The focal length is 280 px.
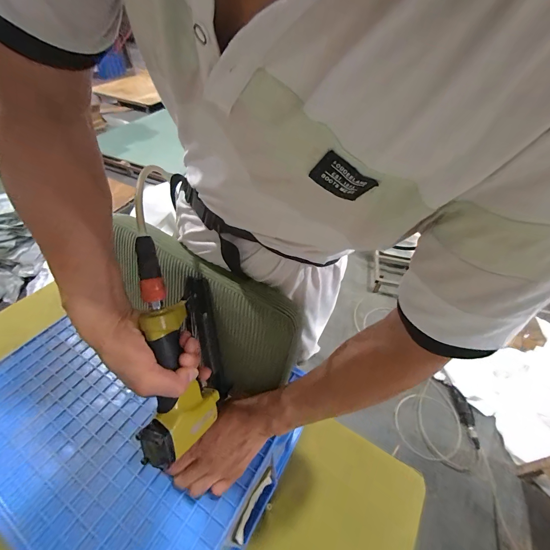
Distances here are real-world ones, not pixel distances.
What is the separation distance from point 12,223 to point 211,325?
1585 millimetres

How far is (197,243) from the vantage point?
393mm

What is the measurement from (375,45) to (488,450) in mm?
1568

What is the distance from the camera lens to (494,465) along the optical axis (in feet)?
3.679

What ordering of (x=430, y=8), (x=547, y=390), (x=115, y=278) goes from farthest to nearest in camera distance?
1. (x=547, y=390)
2. (x=115, y=278)
3. (x=430, y=8)

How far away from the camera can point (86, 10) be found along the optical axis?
0.682 feet

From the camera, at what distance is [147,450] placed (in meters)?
0.313

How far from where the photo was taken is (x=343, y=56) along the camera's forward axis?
5.61 inches

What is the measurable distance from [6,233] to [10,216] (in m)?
0.104

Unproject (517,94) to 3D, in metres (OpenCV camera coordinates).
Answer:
(0.111, -0.083, 0.128)

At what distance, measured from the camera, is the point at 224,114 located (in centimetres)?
22.8

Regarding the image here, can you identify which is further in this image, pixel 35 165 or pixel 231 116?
pixel 35 165

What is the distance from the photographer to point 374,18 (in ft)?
0.425

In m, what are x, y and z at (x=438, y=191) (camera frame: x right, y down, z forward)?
(0.103, -0.052, 0.175)

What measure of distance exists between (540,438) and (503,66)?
155.3cm

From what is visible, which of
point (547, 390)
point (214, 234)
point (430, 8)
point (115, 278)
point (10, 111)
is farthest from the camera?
point (547, 390)

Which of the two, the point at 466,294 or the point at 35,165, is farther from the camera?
the point at 35,165

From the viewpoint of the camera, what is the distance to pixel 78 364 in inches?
20.28

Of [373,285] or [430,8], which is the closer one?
[430,8]

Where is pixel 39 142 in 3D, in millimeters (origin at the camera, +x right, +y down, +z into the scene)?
(-219, -124, 260)

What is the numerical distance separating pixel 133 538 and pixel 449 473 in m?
1.264

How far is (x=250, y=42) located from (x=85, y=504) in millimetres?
544

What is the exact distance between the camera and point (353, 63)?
0.469ft
